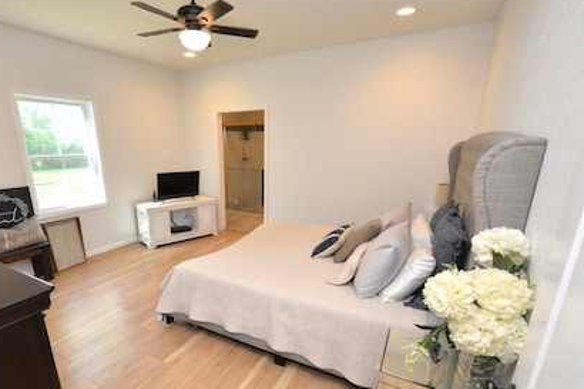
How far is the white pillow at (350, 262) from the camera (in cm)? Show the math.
Edges: (368, 243), (333, 285)
Physical span ≈ 36.6 cm
Span in pixels = √((368 - 333)² + (285 - 243)²) = 55 px
Focal length ≈ 290 px
Distance from the camera = focal length × physical span / span in pixels = 290 × 36.6 / 55 = 193.0 cm
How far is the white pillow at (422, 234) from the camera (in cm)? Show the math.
Edges: (419, 213), (422, 248)
Physical span ≈ 23.6 cm
Span in pixels = √((422 - 419)² + (248 - 213)²) = 35 px
Distance from the camera = focal length × physical span / span in pixels = 290 × 23.6 / 35 = 195.5 cm
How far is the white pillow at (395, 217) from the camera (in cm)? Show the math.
Edges: (380, 221), (411, 210)
Physical span ≈ 27.3 cm
Span in pixels = √((411 - 380)² + (221 - 210)²) = 33 px
Distance from the camera = focal length × physical span / span in pixels = 290 × 27.3 / 33 = 239.9 cm
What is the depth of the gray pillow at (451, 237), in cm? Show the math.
Edges: (450, 203), (458, 267)
Physical span ≈ 34.9 cm
Span in pixels = √((458 - 450)² + (267 - 203)²) = 64 px
Distance from the camera = focal length × physical span / span in pixels = 290 × 34.9 / 64 = 158.1 cm
